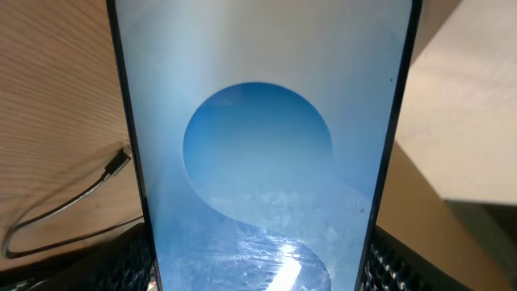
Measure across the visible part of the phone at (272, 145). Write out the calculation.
True span ≈ 7.5 cm
Edges: (132, 145), (392, 145)
Span in pixels = 392 - 132 = 260 px
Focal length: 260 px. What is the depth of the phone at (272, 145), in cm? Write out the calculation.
Depth = focal length × true span / span in pixels = 260 × 7.5 / 260 = 7.5 cm
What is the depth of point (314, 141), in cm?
7.3
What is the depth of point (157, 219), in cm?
8.7
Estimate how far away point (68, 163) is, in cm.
21.1
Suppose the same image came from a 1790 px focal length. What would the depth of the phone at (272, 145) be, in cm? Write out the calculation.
Depth = focal length × true span / span in pixels = 1790 × 7.5 / 260 = 51.6 cm
